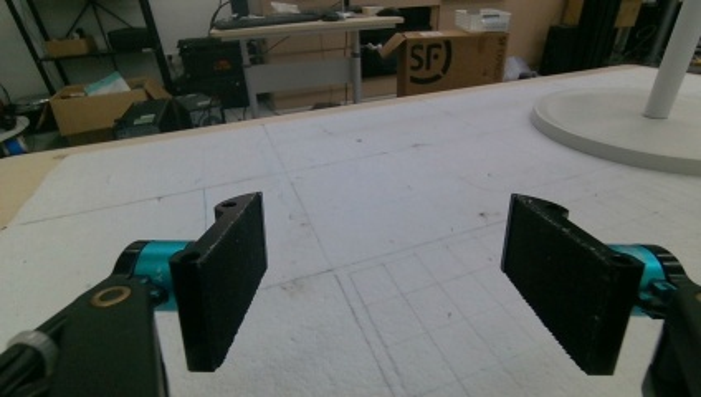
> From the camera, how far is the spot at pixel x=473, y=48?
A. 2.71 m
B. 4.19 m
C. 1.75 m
C.
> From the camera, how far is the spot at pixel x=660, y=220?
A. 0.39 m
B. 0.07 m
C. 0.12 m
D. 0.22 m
D.
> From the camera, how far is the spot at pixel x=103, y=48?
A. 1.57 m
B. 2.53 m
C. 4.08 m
B.
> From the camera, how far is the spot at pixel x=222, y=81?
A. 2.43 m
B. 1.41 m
A.
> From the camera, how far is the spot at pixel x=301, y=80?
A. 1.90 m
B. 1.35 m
A.
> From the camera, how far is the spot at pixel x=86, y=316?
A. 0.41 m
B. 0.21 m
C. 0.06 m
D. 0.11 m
C.
